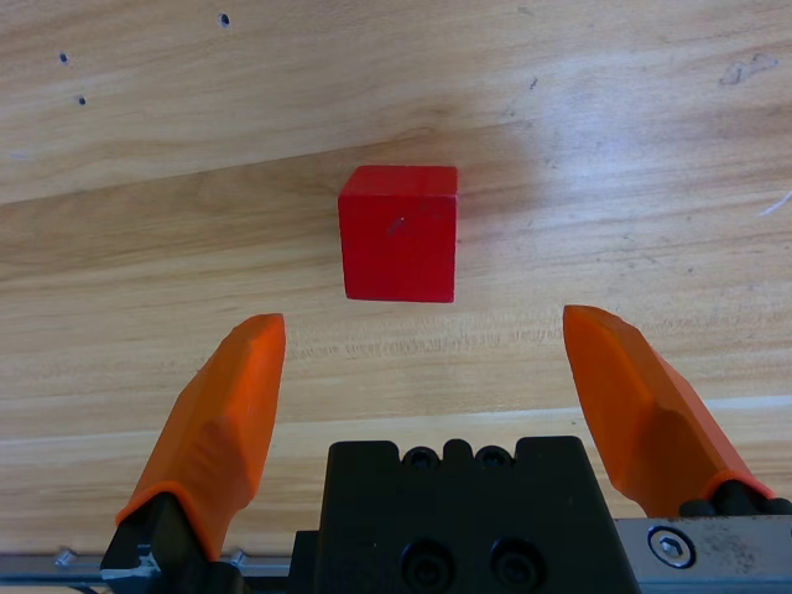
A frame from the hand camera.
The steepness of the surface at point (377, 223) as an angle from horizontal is 1°.
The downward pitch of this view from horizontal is 62°.
